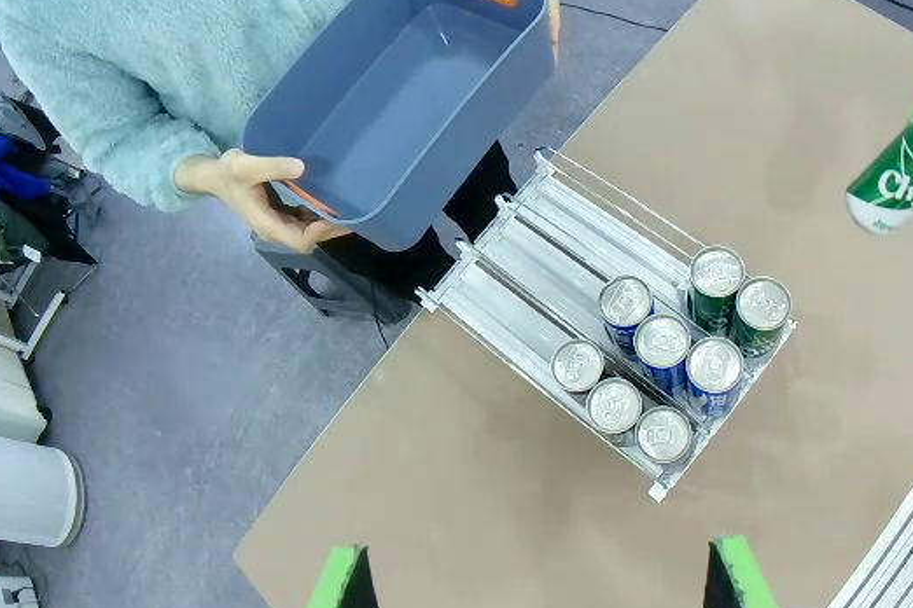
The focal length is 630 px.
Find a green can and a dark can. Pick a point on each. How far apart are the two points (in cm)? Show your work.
Green can: pixel (898, 182), depth ≈ 39.4 cm
Dark can: pixel (627, 296), depth ≈ 55.1 cm
Gap in the image plane ≈ 19.7 cm
Depth gap = 55.1 − 39.4 = 15.7 cm
Distance = √(gap in the image plane² + depth gap²) = √(19.7² + 15.7²) = 25.2 cm
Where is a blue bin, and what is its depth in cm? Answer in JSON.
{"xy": [424, 69], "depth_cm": 63.3}
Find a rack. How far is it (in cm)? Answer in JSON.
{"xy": [522, 290], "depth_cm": 75.9}
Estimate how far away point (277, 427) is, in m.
1.797
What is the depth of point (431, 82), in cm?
62.8
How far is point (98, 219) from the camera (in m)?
2.288
